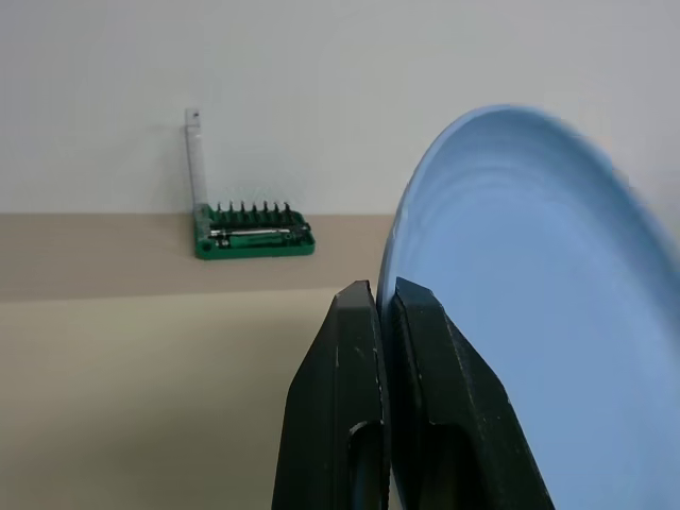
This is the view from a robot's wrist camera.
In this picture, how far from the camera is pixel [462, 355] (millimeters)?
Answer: 69 mm
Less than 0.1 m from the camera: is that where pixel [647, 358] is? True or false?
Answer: False
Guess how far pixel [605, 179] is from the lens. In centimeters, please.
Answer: 18.7 cm
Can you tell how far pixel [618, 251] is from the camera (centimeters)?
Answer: 19.3 cm
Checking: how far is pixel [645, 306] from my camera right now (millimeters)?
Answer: 191 mm
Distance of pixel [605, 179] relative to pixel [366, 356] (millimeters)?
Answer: 173 mm
